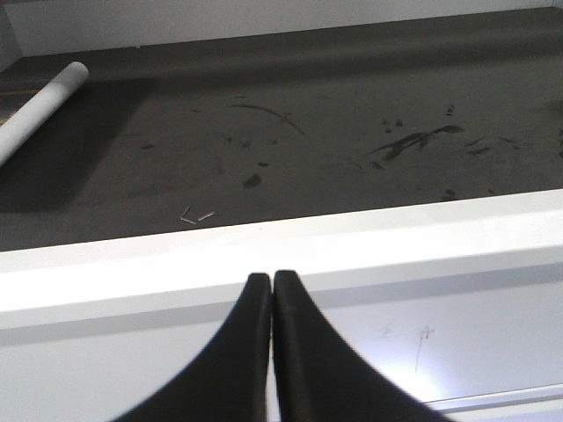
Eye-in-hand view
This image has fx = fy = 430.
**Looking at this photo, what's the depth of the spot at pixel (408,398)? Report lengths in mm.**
63 mm.

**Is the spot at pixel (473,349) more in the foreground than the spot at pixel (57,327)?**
No.

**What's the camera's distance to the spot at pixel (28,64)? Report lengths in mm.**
924 mm.

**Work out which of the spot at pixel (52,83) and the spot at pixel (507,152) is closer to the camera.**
The spot at pixel (507,152).

